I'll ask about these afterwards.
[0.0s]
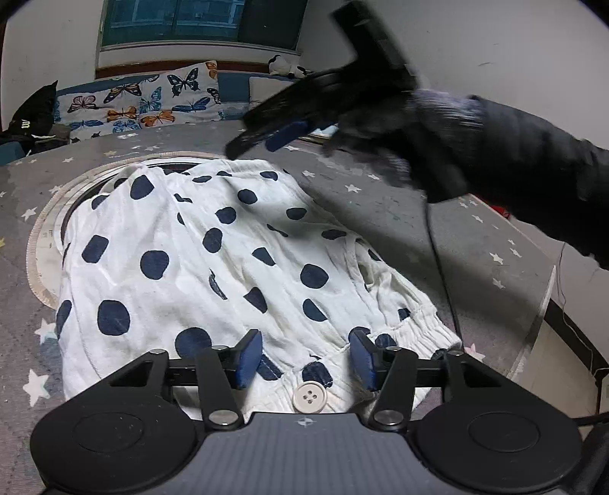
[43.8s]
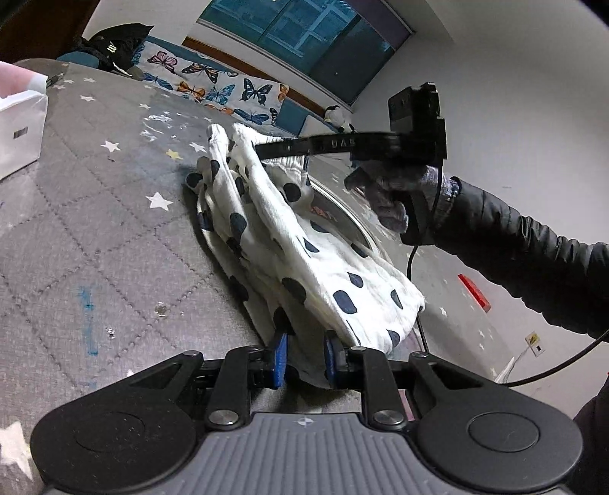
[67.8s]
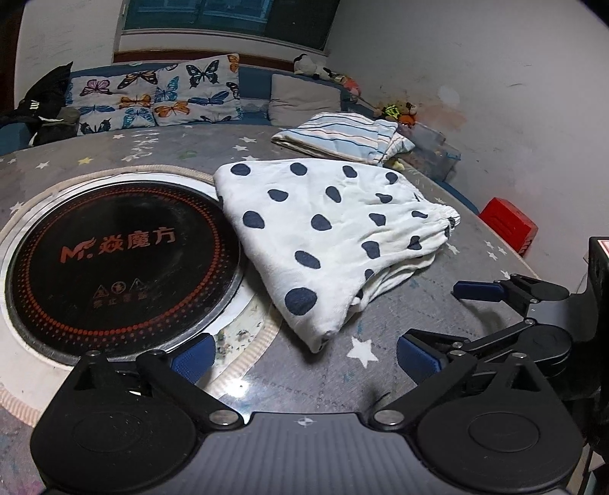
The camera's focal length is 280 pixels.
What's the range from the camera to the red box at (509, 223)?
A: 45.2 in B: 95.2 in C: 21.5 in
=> A
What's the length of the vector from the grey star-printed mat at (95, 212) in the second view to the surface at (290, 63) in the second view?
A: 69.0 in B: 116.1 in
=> B
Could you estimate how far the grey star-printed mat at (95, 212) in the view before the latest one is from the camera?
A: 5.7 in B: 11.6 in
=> A
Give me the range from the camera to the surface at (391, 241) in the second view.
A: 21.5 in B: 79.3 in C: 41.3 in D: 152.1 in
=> A
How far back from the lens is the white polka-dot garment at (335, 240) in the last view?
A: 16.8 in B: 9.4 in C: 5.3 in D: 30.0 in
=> B
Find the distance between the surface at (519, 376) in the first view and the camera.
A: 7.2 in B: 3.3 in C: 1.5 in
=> A
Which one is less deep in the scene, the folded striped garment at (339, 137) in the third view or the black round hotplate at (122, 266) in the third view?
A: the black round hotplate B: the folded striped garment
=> A
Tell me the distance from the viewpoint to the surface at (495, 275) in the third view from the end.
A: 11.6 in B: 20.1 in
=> A
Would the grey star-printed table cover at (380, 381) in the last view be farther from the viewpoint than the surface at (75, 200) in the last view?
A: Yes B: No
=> B
